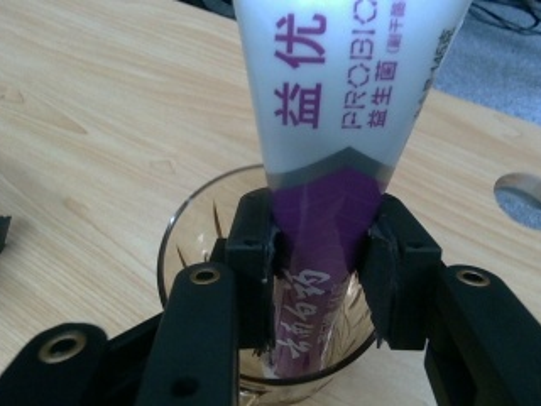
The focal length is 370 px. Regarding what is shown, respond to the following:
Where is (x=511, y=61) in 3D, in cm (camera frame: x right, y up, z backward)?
(89.8, 52.7, -133.5)

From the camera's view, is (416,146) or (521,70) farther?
(521,70)

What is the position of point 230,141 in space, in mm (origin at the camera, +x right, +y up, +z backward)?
(-31, 48, -287)

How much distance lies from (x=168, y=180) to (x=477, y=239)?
0.216 metres

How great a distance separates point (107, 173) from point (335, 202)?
0.772 ft

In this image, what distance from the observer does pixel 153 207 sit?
0.253 m

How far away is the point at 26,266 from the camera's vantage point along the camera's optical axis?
227mm

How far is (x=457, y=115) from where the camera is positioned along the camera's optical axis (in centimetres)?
30.5

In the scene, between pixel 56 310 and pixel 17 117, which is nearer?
pixel 56 310

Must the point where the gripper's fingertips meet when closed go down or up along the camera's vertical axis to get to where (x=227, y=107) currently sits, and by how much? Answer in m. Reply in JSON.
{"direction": "up", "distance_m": 0.086}

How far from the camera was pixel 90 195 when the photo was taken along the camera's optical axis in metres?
0.258

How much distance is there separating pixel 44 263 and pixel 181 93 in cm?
17.1

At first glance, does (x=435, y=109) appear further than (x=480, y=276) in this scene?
Yes

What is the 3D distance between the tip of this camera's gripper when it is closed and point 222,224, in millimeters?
51

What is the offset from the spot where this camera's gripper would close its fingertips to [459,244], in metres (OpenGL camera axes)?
(0.111, -0.021, -0.124)

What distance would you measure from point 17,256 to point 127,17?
0.908ft

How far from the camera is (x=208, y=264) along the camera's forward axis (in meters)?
0.074

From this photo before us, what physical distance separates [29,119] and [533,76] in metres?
1.553

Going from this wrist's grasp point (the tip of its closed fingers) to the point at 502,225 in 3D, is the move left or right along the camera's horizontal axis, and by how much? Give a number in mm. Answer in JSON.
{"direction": "right", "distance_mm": 146}

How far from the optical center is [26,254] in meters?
0.233

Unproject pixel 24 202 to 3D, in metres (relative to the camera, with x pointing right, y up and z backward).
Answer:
(-0.169, 0.001, -0.255)

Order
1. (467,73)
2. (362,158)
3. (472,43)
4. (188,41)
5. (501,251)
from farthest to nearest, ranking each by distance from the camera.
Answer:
(472,43) > (467,73) > (188,41) > (501,251) > (362,158)

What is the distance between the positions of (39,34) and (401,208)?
0.419 meters

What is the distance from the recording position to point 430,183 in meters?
0.264

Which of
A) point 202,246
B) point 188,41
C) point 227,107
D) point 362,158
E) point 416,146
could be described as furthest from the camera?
point 188,41

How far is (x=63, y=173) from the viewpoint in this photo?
269 millimetres

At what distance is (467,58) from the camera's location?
134.4 cm
